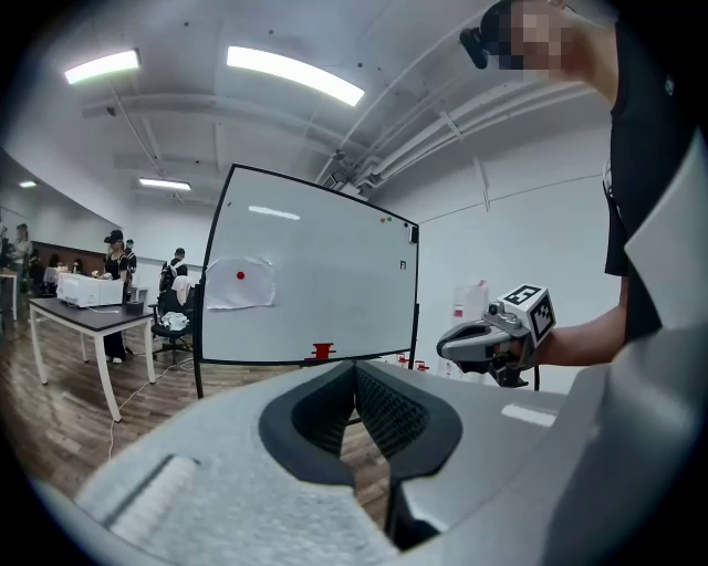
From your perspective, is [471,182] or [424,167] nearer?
[471,182]

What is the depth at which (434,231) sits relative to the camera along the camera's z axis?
1670 mm

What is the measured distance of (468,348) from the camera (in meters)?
0.191

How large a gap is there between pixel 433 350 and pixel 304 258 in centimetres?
143.6

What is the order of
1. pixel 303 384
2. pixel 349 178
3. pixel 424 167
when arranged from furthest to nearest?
pixel 349 178, pixel 424 167, pixel 303 384

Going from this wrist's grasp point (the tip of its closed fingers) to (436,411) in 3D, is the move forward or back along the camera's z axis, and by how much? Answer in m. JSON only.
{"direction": "back", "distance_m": 0.063}

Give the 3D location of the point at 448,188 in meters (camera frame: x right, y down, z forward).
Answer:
(1.063, -1.021, 1.569)

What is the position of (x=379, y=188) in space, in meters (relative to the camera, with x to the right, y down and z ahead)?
(0.457, -1.549, 2.586)

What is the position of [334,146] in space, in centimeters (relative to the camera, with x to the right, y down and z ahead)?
(-27.8, -204.4, 213.8)

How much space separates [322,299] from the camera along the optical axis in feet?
2.638

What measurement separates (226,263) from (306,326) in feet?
1.503

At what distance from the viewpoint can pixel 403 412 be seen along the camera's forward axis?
2.39 inches

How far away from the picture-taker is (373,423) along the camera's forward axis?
78mm

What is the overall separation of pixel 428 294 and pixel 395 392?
171.4 cm

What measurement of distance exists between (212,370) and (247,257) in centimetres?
232.0

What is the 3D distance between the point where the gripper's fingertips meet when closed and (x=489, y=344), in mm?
190

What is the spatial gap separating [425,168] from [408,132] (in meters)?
0.537

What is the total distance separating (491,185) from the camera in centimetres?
119.1

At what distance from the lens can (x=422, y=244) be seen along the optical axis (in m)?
1.778

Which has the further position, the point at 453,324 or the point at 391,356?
the point at 391,356

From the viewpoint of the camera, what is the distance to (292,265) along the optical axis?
743mm

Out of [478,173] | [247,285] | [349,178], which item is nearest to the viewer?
[247,285]

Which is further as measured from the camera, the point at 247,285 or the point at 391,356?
the point at 391,356

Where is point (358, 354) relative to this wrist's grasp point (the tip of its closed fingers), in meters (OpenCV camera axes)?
(0.026, 0.365, 0.780)

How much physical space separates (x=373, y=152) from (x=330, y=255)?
2.253m

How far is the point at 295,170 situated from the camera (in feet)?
9.004

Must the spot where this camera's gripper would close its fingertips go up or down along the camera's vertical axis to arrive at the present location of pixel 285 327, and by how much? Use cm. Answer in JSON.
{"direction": "down", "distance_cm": 16.5}
